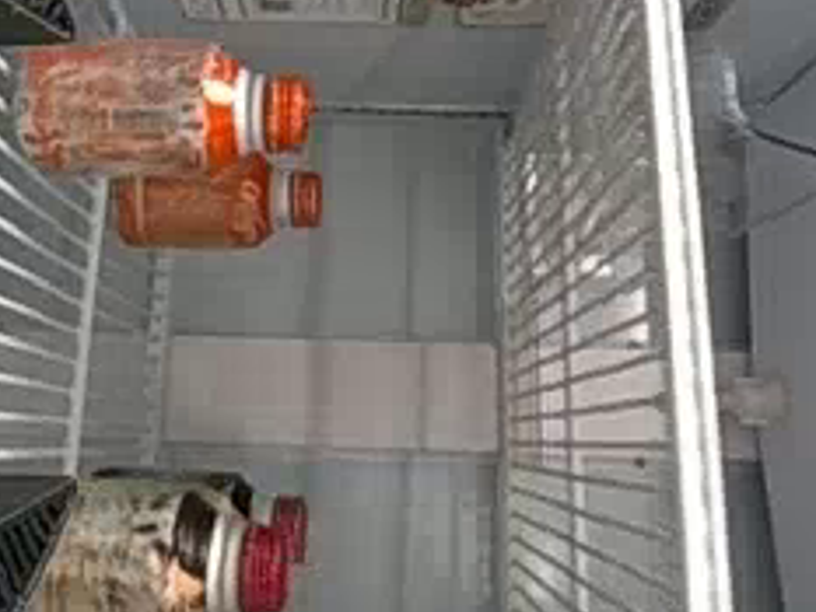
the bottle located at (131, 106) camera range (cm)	33.7
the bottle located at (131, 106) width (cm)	6.0
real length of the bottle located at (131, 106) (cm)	13.1
